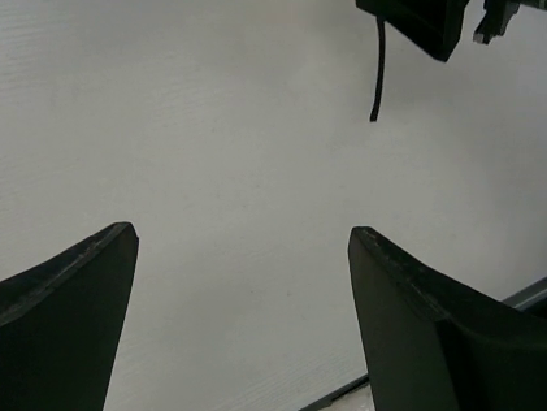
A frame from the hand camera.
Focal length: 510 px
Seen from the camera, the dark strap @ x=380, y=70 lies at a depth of 46 centimetres.
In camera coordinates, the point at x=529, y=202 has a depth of 57 centimetres.
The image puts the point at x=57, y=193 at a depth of 36 centimetres.
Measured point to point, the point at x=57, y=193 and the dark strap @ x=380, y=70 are 30 centimetres apart.
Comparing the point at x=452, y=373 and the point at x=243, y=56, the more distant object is the point at x=243, y=56.
